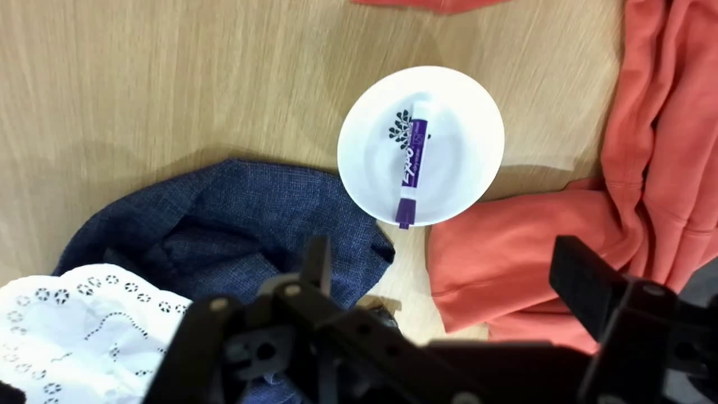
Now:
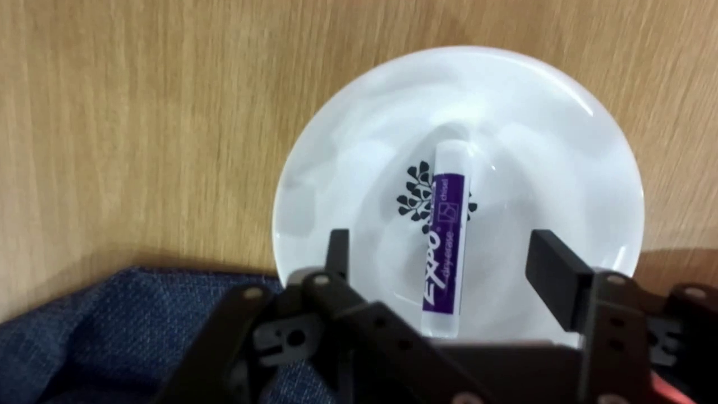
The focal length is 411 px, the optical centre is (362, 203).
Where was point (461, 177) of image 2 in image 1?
[426, 121]
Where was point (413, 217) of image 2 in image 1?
[396, 140]
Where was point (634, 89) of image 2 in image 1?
[515, 81]
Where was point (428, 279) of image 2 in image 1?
[406, 171]
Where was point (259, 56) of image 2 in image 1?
[321, 42]
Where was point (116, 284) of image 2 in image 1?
[224, 167]
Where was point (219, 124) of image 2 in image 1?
[293, 79]
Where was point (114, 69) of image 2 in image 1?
[233, 40]
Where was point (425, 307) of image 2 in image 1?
[403, 184]
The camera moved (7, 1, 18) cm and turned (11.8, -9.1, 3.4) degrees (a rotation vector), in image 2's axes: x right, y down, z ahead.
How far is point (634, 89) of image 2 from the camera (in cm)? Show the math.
Same point in image 1: (515, 81)
Lens distortion: small
Without the rotation = (515, 81) rotated by (-11.8, 9.1, -3.4) degrees = (581, 153)
Shift in y = 153 − 89 = 64 px
Pixels from centre = 153 − 203 = -50 px
Depth = (focal length × move down − pixels from centre × move ahead) ÷ shift = (411 × 1 − (-50) × 18) ÷ 64 = (411 − (-900)) ÷ 64 = 1311 ÷ 64 = 20.5 cm
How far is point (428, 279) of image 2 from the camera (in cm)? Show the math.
Same point in image 1: (406, 171)
Lens distortion: small
Without the rotation = (406, 171) rotated by (-11.8, 9.1, -3.4) degrees = (475, 252)
Shift in x = 475 − 428 = 47 px
Pixels from centre = 475 − 362 = 113 px
Depth = (focal length × move right − pixels from centre × move ahead) ÷ shift = (411 × 7 − 113 × 18) ÷ 47 = (2877 − 2034) ÷ 47 = 843 ÷ 47 = 17.9 cm
